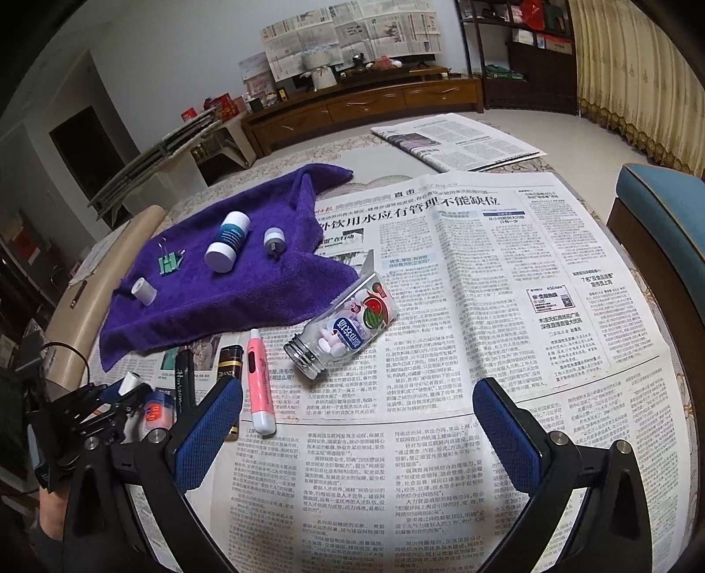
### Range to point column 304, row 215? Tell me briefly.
That's 0.258 metres.

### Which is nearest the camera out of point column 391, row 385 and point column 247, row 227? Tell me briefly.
Point column 391, row 385, by the look of it.

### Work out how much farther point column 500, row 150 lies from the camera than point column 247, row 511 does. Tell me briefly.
About 0.185 metres further away.

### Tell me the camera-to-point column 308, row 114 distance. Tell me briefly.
The camera is 1.640 metres from point column 308, row 114.

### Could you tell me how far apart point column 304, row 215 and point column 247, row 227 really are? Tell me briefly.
Around 0.100 metres, point to point.

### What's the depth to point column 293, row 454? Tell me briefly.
Close to 0.157 metres.

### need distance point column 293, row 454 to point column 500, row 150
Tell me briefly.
Just about 0.445 metres.

